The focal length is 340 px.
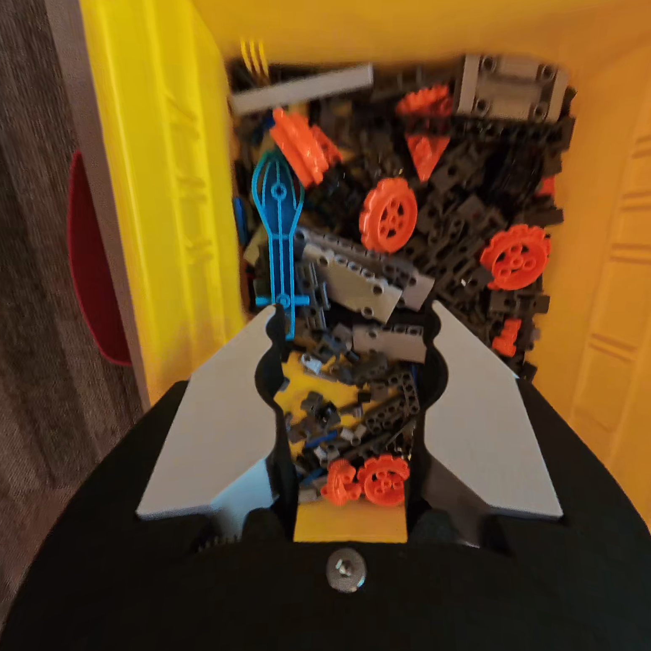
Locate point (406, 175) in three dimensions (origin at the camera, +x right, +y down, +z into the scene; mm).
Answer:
(47, -85, 189)

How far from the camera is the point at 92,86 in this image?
181 millimetres

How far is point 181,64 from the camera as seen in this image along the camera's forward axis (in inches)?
5.09

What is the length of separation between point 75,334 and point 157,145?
3.356ft

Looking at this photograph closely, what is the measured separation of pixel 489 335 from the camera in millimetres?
205

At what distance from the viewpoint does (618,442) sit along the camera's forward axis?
157mm

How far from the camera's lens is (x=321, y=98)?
17.5 centimetres

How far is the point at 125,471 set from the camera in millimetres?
72

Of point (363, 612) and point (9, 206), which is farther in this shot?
point (9, 206)

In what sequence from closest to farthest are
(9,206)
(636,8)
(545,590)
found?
(545,590)
(636,8)
(9,206)

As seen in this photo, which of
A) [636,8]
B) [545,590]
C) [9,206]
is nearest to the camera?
[545,590]

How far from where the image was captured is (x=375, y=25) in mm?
140

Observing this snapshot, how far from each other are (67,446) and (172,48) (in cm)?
121.4

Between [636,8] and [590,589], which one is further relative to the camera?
[636,8]

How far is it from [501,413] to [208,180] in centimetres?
14.1

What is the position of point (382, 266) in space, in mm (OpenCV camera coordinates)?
(32, -31, 178)

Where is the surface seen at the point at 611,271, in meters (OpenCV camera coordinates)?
(0.145, -0.027, 0.158)

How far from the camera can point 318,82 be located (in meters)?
0.166

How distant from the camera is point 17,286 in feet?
2.992

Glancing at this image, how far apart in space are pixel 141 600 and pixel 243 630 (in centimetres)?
1.6

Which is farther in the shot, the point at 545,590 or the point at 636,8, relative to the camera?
the point at 636,8

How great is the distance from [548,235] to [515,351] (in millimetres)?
74
